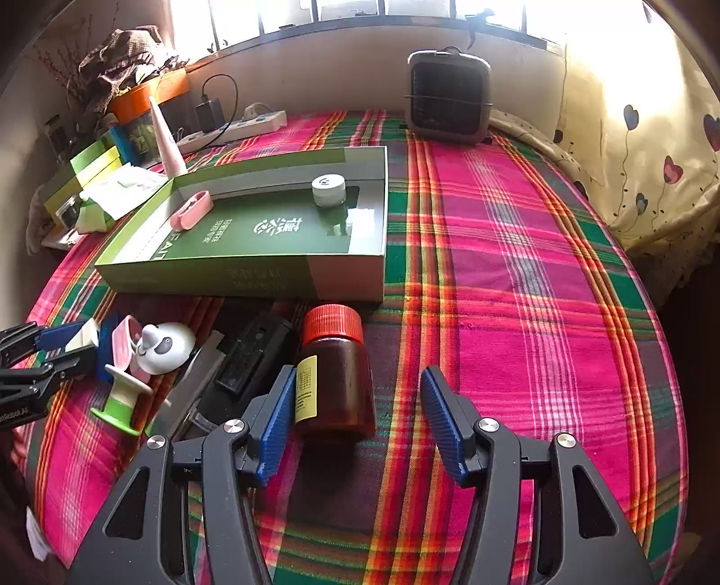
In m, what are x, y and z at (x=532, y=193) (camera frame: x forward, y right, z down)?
(0.231, 0.181, -0.113)

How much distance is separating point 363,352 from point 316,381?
25 millimetres

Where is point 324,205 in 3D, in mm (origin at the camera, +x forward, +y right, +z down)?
(217, -27, -79)

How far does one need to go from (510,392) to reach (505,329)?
37mm

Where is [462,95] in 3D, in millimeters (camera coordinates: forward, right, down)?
(260, 132, -261)

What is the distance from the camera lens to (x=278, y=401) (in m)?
0.090

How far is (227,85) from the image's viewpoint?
1.545 feet

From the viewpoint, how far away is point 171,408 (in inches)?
4.35

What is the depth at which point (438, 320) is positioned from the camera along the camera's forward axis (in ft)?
0.476

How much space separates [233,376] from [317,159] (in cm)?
20.2

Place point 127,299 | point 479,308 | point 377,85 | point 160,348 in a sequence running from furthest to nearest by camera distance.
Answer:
1. point 377,85
2. point 127,299
3. point 479,308
4. point 160,348

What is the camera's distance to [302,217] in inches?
8.34

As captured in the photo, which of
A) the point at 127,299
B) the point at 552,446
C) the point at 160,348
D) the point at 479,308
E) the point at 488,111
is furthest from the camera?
the point at 488,111

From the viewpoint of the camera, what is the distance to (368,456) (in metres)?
0.104

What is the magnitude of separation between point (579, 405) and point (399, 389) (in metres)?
0.100

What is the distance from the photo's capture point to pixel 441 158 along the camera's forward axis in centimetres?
28.0

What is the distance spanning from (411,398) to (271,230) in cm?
16.0

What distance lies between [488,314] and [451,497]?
99 mm

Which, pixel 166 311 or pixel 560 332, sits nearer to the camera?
pixel 560 332

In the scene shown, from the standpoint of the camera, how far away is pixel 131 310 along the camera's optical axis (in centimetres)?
16.8

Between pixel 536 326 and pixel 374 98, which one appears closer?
pixel 536 326

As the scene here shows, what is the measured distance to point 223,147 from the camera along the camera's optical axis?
1.283 ft

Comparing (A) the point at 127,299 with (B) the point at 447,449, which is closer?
(B) the point at 447,449
